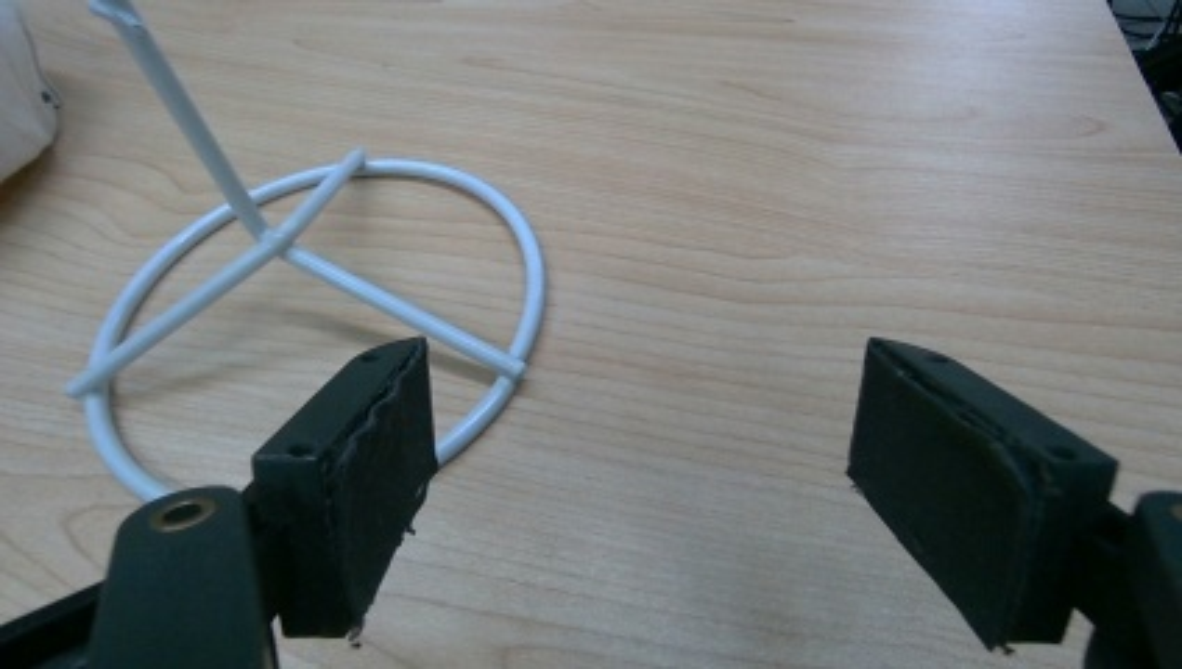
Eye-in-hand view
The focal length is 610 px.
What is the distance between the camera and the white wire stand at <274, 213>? 8.5 in.
